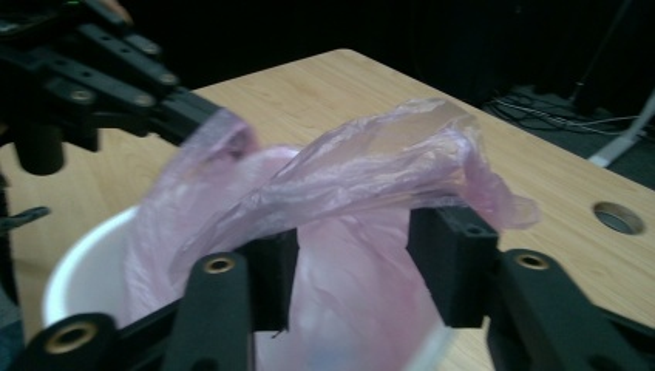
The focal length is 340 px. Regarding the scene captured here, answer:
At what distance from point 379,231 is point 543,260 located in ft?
0.254

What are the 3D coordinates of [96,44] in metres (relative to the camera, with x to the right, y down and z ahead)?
(-0.109, -0.067, 0.157)

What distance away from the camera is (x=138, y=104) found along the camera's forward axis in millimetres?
147

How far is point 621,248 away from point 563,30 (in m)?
1.955

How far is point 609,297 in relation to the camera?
29.5cm

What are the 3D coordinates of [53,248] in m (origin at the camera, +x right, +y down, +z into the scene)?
(-0.259, 0.059, 0.316)

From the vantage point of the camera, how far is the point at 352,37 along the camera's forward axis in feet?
5.246

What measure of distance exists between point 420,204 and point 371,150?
0.019 metres

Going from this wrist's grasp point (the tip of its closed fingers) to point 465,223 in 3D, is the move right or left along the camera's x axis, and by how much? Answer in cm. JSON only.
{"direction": "right", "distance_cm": 2.3}

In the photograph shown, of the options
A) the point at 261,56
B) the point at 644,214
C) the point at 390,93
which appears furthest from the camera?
the point at 261,56

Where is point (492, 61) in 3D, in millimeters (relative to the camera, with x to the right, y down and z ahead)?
(760, -575, 1526)

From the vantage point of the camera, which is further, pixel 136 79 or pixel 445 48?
pixel 445 48

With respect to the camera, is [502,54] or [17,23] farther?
[502,54]

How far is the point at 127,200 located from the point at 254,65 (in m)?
1.122

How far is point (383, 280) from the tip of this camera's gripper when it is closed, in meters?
0.050

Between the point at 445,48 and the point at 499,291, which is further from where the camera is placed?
the point at 445,48

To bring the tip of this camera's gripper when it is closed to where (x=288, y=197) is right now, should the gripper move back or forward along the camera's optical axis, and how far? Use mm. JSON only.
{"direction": "back", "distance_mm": 31}

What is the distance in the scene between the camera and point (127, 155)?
418mm

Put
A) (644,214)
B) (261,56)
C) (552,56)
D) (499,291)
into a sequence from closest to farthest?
(499,291), (644,214), (261,56), (552,56)

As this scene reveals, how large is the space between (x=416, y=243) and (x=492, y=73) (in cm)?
180.1

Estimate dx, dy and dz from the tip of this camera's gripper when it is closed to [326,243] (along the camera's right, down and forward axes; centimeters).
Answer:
(-0.9, 1.9, 4.8)

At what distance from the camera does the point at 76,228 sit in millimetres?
334

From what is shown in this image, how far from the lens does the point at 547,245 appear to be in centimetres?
33.6

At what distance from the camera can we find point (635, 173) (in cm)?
143.8

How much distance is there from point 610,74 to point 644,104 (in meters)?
0.210

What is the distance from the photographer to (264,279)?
7.8cm

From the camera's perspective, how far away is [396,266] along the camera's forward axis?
14.2 cm
